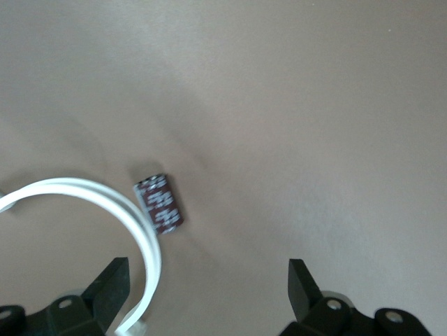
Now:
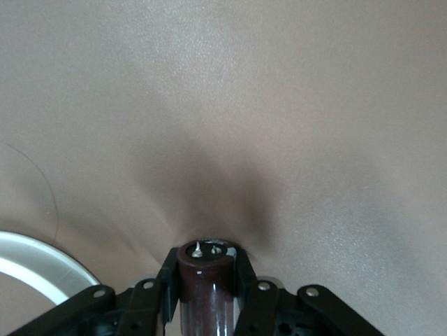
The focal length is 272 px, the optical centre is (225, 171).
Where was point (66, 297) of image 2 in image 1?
[121, 209]
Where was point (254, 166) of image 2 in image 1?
[229, 122]
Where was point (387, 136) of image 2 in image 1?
[306, 98]
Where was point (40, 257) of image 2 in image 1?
[98, 190]
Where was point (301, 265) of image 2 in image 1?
[263, 182]
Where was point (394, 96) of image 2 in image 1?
[307, 74]
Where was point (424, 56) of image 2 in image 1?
[321, 50]
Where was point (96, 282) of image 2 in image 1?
[134, 205]
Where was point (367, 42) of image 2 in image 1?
[289, 43]
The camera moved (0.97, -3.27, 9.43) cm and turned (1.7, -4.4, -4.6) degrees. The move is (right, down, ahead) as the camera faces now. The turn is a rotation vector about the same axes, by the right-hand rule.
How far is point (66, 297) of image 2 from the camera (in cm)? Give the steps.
Match in image 1: (121, 209)
Lens distortion: small
With the camera's turn undone = (121, 209) rotated by (-1.7, 4.4, 4.6) degrees = (141, 209)
Parallax in y = 209 - 297 = -88 px
Pixels from centre = 209 - 171 = 38 px
Depth = (focal length × move down - pixels from centre × move ahead) / parallax = (272 × (-3.27) - 38 × 9.43) / (-88) = (-889.44 - 358.34) / (-88) = -1247.78 / (-88) = 14.2 cm
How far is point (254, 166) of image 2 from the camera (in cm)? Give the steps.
Match in image 1: (229, 122)
Lens distortion: small
With the camera's turn undone = (229, 122) rotated by (-1.7, 4.4, 4.6) degrees = (253, 131)
Parallax in y = 131 - 166 = -35 px
Pixels from centre = 131 - 171 = -40 px
Depth = (focal length × move down - pixels from centre × move ahead) / parallax = (272 × (-3.27) - (-40) × 9.43) / (-35) = (-889.44 - (-377.2)) / (-35) = -512.24 / (-35) = 14.6 cm
